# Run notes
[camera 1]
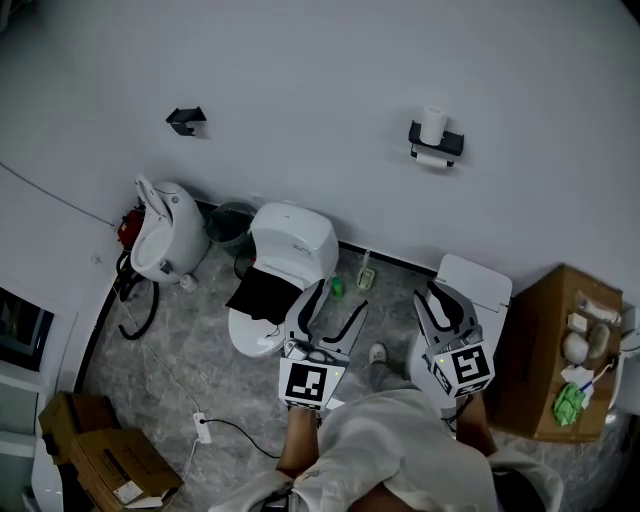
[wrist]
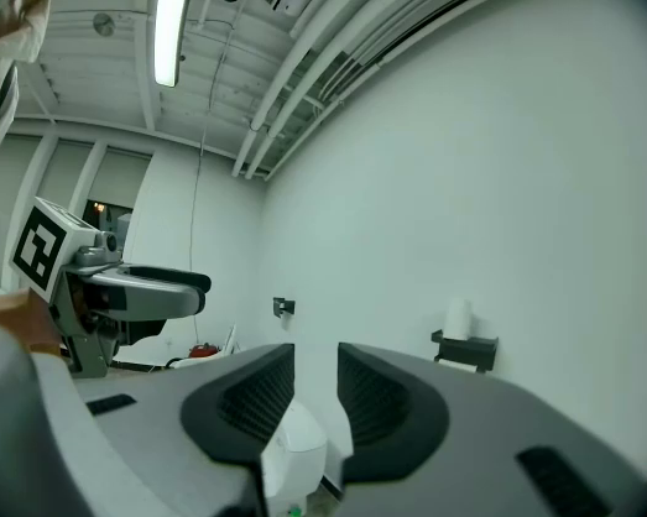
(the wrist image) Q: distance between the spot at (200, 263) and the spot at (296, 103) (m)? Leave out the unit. 1.8
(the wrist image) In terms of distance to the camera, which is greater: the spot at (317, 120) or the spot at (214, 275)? spot at (214, 275)
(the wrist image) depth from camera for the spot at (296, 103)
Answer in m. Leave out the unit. 1.1
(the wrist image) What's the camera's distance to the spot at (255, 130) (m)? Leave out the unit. 1.4
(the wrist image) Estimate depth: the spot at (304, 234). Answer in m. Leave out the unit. 1.3
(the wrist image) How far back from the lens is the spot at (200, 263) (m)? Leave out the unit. 1.8
